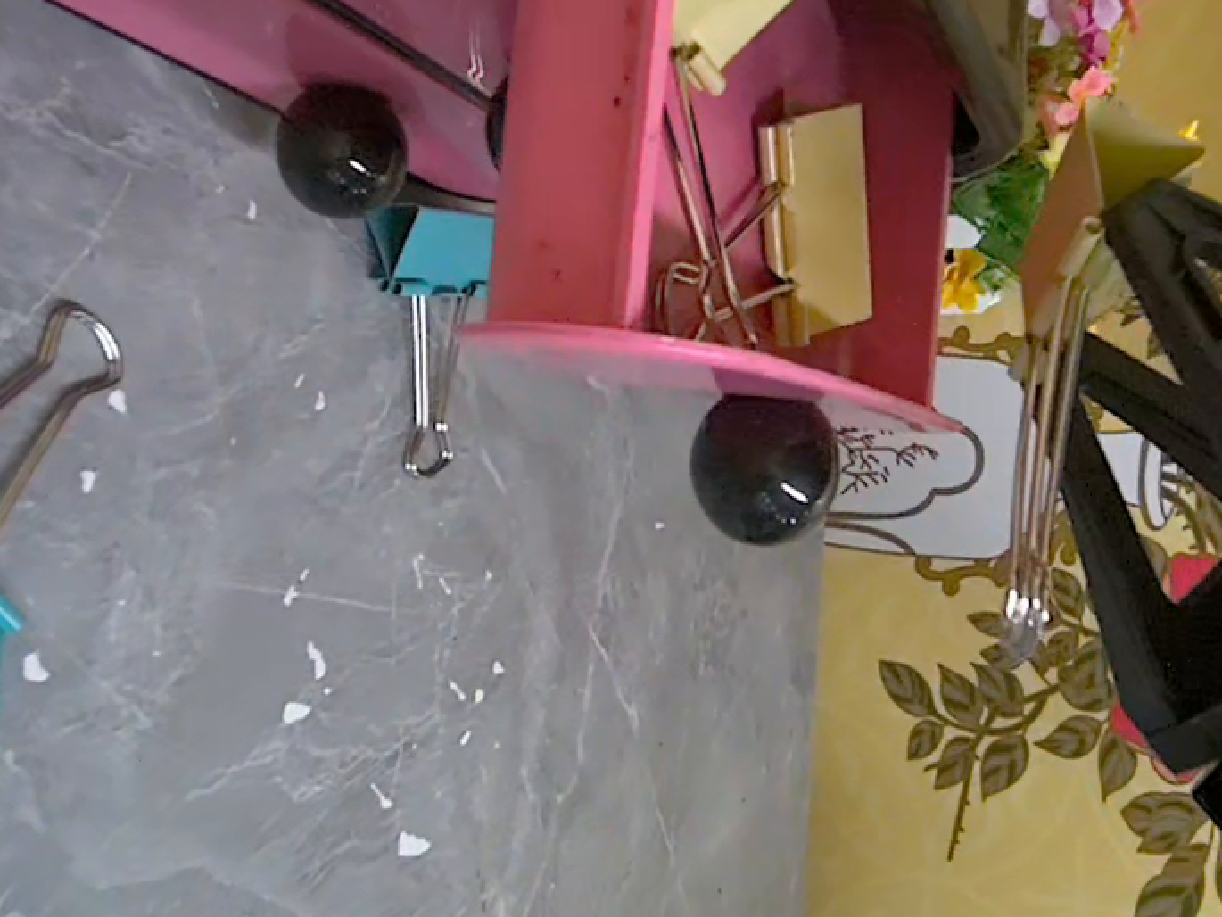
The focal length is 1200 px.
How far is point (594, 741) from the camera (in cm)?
47.5
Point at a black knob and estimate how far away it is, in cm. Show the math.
Pixel: (764, 459)
Endpoints: (689, 466), (835, 476)
Size in pixels = √((835 − 689)² + (476 − 466)²) = 146 px
Real size ≈ 2.9 cm
Depth = focal length × real size / size in pixels = 1200 × 2.9 / 146 = 23.8 cm
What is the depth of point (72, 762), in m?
0.26
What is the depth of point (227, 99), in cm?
29.7
